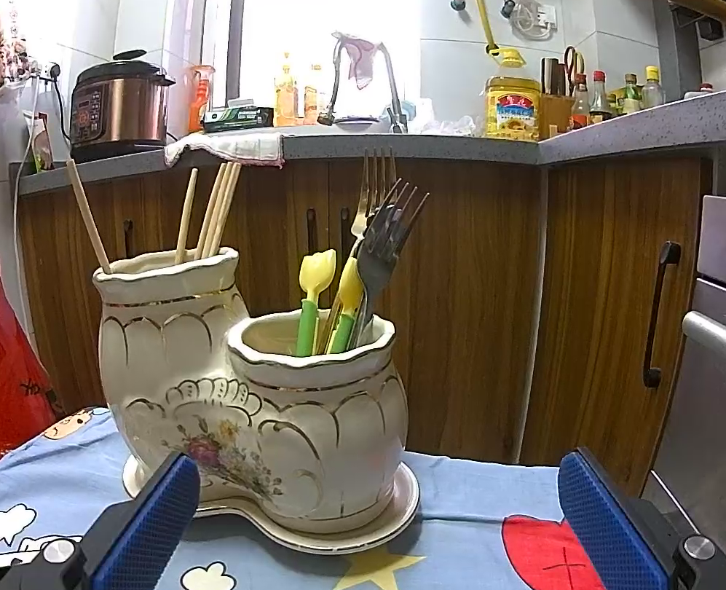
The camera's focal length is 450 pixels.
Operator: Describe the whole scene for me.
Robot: A cream ceramic double utensil holder with gold trim and a floral design stands on a blue patterned cloth, with chopsticks in one section and forks and yellow-and-green-handled utensils in the other. Behind it are brown wood-look kitchen cabinets under a grey countertop with a cooker, a faucet and various bottles. The two blue-padded fingers of a gripper show at the bottom of the view.
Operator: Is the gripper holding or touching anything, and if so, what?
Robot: Nothing; the gripper is open and empty.
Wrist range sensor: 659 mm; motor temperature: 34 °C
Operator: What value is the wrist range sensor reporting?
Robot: The wrist range sensor is reporting 659 mm.
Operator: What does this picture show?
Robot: It shows a kitchen with a decorated ceramic utensil holder on a blue cloth in front of a robot gripper.
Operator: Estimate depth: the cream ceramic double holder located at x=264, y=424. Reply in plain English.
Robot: Looks like 7.2 inches.
